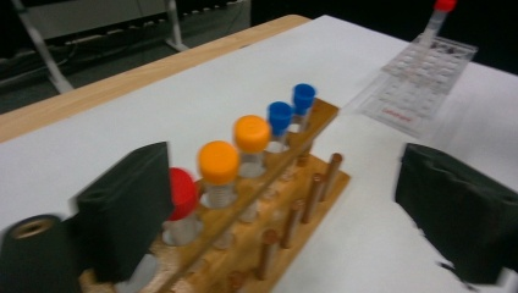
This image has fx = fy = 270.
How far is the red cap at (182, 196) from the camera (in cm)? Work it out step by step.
Real size ≈ 2.2 cm
Edges: (182, 218), (183, 171)
Apparent size = sqrt((183 - 182)^2 + (218 - 171)^2) = 47 px
Depth = focal length * real size / apparent size = 270 * 2.2 / 47 = 12.6 cm
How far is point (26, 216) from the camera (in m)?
0.238
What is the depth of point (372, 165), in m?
0.305
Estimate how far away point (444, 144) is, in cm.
33.6
